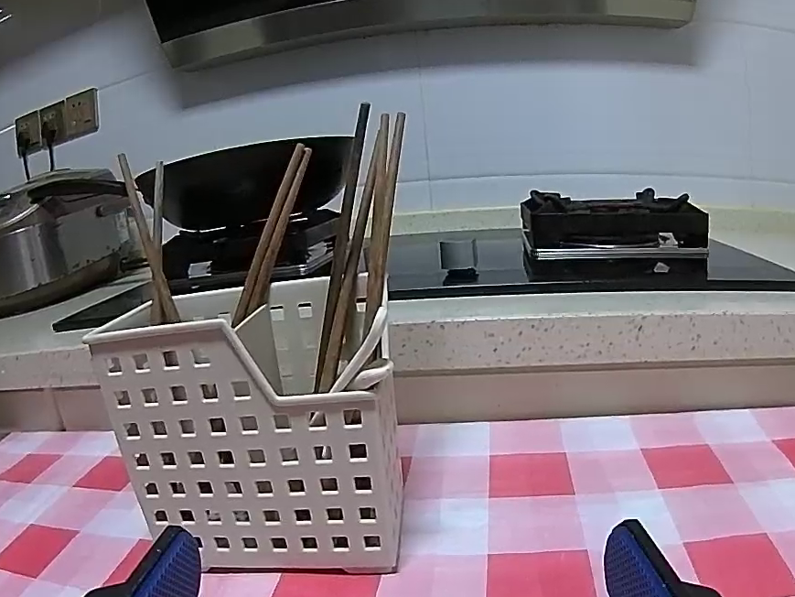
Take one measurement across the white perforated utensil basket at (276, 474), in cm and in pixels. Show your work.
True size ≈ 16.3 cm
Opposite edges: (232, 288), (255, 569)
Size in the image = √((255 − 232)² + (569 − 288)²) = 282 px
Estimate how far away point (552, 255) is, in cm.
59.3
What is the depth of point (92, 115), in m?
0.96
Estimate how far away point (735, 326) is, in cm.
37.6
